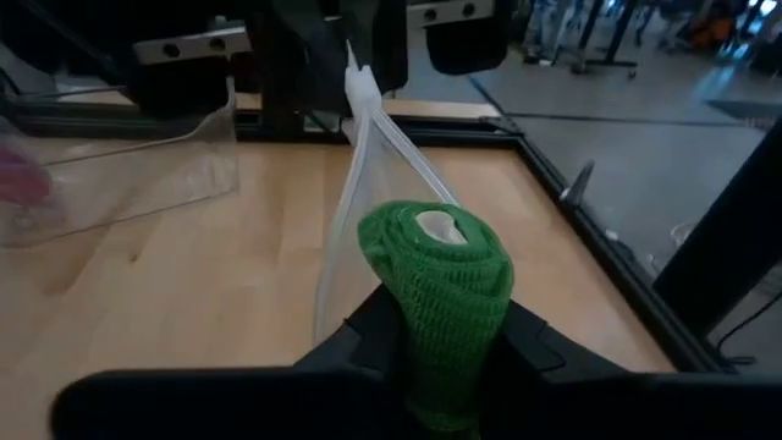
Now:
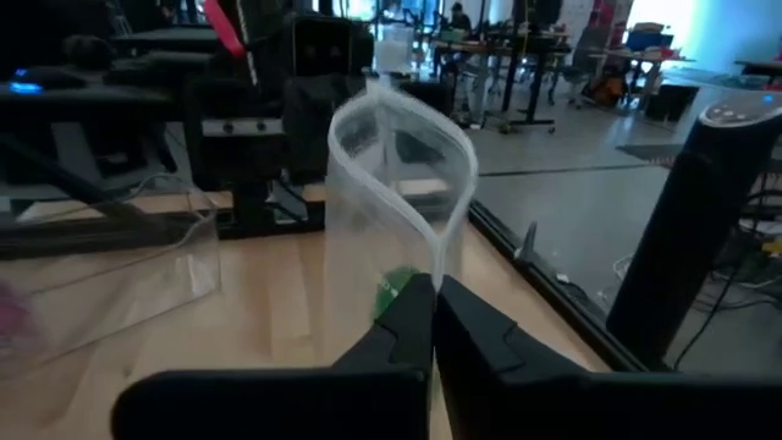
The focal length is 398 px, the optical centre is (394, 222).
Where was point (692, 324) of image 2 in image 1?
[751, 304]
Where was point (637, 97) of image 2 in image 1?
[745, 44]
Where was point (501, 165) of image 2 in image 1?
[565, 108]
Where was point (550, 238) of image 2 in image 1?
[605, 194]
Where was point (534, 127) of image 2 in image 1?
[613, 69]
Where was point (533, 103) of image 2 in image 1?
[616, 41]
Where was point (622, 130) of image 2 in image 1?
[717, 82]
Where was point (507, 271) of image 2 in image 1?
[549, 213]
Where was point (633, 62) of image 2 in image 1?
[751, 2]
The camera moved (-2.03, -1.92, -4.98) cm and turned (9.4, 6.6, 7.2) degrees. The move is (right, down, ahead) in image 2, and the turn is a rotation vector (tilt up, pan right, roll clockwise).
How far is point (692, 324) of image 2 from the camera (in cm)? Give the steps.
In image 1: (751, 304)
Lens distortion: small
Corrected for the turn = (751, 304) rotated by (-9.4, -6.6, -7.2) degrees = (697, 323)
Disparity in x = 697 - 692 = 5 px, too small to triangulate
Depth by eye ≈ 168.8 cm
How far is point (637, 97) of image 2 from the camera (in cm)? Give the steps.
In image 1: (745, 44)
Lens distortion: small
Corrected for the turn = (745, 44) rotated by (-9.4, -6.6, -7.2) degrees = (636, 95)
Disparity in y = 95 - 97 = -2 px, too small to triangulate
Depth by eye ≈ 517.9 cm
